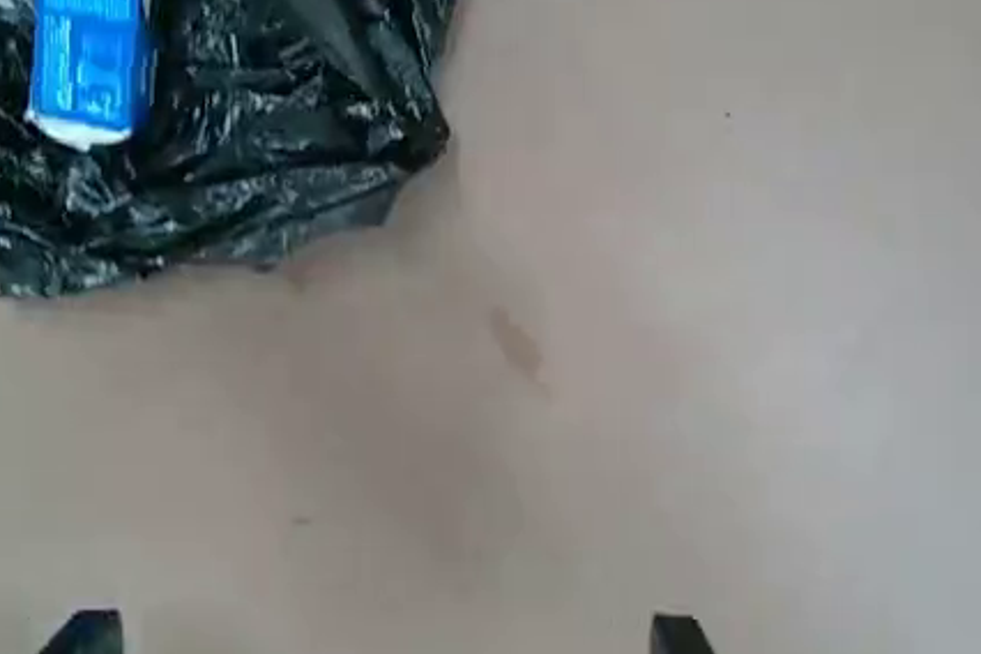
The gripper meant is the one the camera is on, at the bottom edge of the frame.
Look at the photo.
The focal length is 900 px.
What do the fingertips have to move, sideways, up/down and forward/back, to reach the black bag at column 247, row 116?
A. left by 4 inches / down by 5 inches / forward by 16 inches
B. right by 4 inches / up by 5 inches / forward by 16 inches
C. right by 4 inches / down by 5 inches / forward by 16 inches
D. left by 4 inches / up by 5 inches / forward by 16 inches
Answer:
D. left by 4 inches / up by 5 inches / forward by 16 inches
